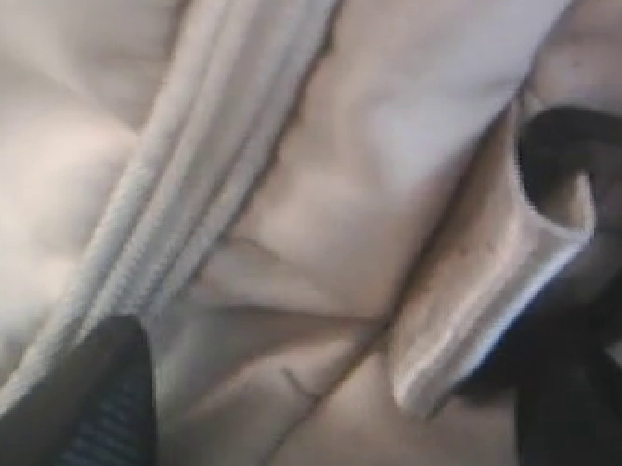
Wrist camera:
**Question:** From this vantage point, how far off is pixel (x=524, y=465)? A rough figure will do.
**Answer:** 12 centimetres from the camera.

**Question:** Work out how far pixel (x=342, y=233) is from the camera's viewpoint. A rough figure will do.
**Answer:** It's roughly 11 centimetres from the lens.

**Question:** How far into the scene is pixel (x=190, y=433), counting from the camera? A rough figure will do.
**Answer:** That's 12 centimetres.

